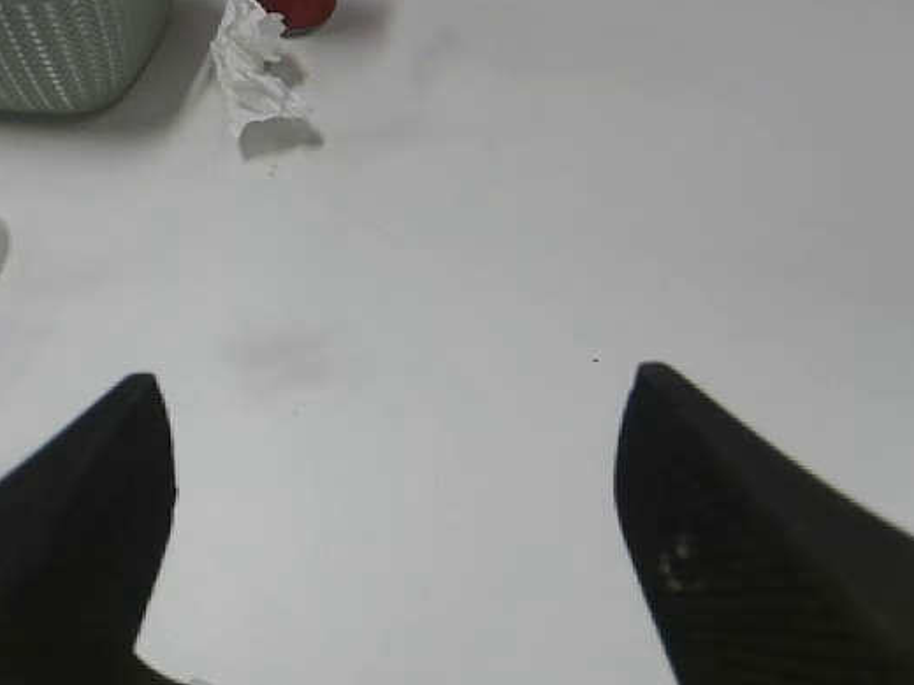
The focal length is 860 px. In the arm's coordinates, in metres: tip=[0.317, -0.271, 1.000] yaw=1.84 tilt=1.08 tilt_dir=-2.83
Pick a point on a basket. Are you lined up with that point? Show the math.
Basket: pixel (37, 37)
Spot straight below the gripper: below the picture
Offset right in the picture ≈ -0.190 m
Offset up in the picture ≈ 0.305 m
Picture right, in the arm's axes = (cos(yaw), sin(yaw)) = (cos(1.84), sin(1.84)) = (-0.266, 0.964)
Picture up, in the arm's axes = (-sin(yaw), cos(yaw)) = (-0.964, -0.266)
Move = offset right · picture right + offset up · picture up = -0.190 · (-0.266, 0.964) + 0.305 · (-0.964, -0.266) = (-0.243, -0.264) m
Goal = tip + move = (0.317, -0.271) + (-0.243, -0.264) = (0.074, -0.535) m
Distance to move = √((-0.243)² + (-0.264)²) = 0.359 m
Lined up (within 0.02 m)? 0.359 ≥ 0.02, so no
